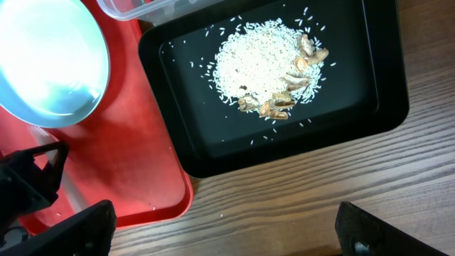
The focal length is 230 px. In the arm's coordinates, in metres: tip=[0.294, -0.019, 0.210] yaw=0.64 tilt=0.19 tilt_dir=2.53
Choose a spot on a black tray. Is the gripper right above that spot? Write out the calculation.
Black tray: pixel (357, 109)
Spot straight below the gripper: (236, 114)
Error right in the image ≈ 0.153 m
Error up in the image ≈ 0.011 m
Image right, in the arm's axes = (cos(yaw), sin(yaw)) = (cos(0.64), sin(0.64)) = (0.802, 0.597)
Image up, in the arm's axes = (-sin(yaw), cos(yaw)) = (-0.597, 0.802)
Move = error right × image right + error up × image up = 0.153 × (0.802, 0.597) + 0.011 × (-0.597, 0.802) = (0.116, 0.100) m
New position = tip + move = (0.294, -0.019) + (0.116, 0.100) = (0.410, 0.081) m
Length of the move = √(0.116² + 0.100²) = 0.153 m
Lined up (within 0.02 m)? 0.153 ≥ 0.02, so no
